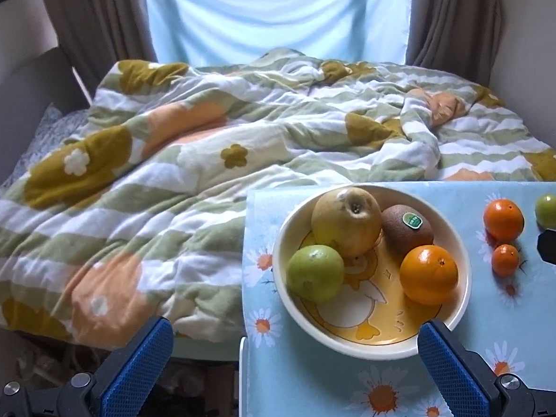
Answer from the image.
* **the kiwi depth:** 11.0 in
* **the green apple located at x=316, y=267 width (real):** 2.0 in
* **lens-to-large orange located at x=428, y=273 distance:** 9.3 in
